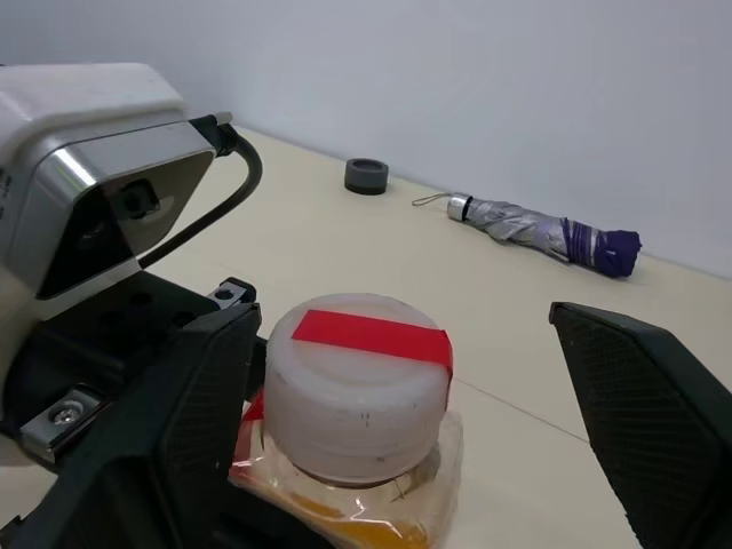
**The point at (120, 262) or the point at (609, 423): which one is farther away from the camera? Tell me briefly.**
That's the point at (120, 262).

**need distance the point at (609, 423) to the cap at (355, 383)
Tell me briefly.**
About 48 mm apart.

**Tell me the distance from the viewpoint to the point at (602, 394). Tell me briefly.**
Maybe 82 mm.

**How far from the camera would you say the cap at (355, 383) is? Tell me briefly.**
It's 93 mm away.

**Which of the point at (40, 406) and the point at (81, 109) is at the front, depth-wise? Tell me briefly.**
Should be the point at (81, 109).

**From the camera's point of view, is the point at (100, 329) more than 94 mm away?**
yes

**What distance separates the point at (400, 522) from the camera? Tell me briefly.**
Roughly 103 mm from the viewpoint.

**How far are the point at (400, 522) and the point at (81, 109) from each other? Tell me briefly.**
Looks like 113 mm.

